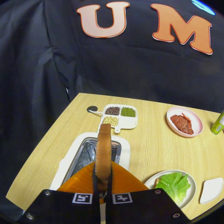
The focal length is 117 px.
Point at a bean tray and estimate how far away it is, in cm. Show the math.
Pixel: (119, 117)
Edges: (101, 117), (137, 120)
Size in the image = sqrt((137 - 101)^2 + (120 - 117)^2) = 36 px
Actual size ≈ 15.8 cm
Distance = focal length * actual size / size in the image = 117 * 15.8 / 36 = 51.4 cm
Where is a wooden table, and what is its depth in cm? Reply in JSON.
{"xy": [153, 146], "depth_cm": 40.1}
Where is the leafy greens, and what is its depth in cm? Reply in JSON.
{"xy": [175, 185], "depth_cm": 23.6}
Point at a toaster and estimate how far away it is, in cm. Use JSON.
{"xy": [89, 153], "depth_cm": 25.8}
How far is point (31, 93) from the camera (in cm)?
68.5
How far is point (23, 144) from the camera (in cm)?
67.9
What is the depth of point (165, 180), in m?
0.263
